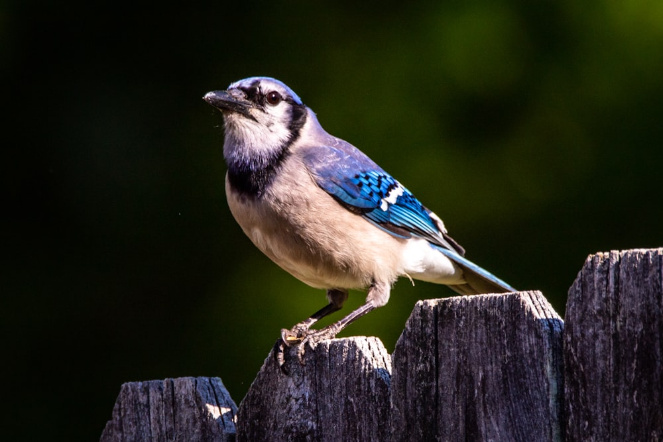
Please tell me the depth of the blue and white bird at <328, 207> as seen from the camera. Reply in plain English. That's 33.2 inches.
